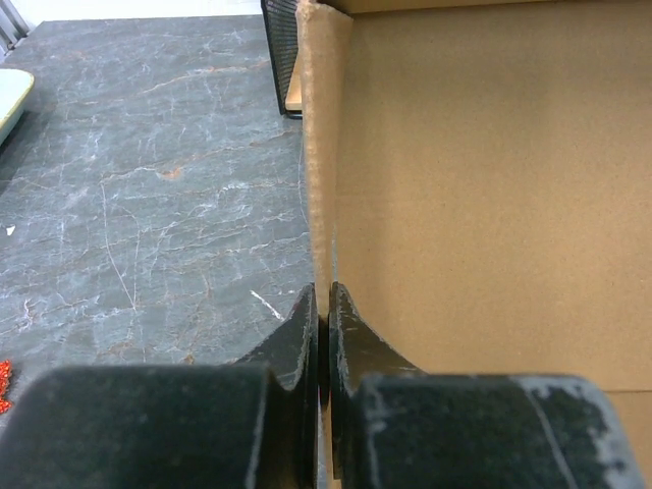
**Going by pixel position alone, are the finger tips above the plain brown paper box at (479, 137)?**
No.

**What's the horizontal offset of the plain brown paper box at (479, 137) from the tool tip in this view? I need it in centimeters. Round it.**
About 6 centimeters right.

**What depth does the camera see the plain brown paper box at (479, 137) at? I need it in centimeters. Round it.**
17 centimeters from the camera.

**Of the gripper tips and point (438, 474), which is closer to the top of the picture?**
The gripper tips are closer to the top edge than point (438, 474).

